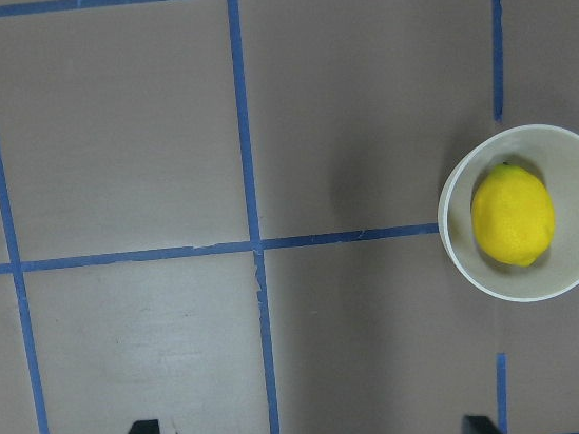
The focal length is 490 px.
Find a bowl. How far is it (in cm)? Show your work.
Position in the image: (554, 153)
Edge pixels: (520, 126), (520, 301)
Apparent size = 301 - 126 = 175 px
Physical size: about 14.9 cm
Depth = focal length * physical size / apparent size = 490 * 14.9 / 175 = 41.7 cm
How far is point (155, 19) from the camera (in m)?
0.451
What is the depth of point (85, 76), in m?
0.457
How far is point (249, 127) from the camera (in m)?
0.467
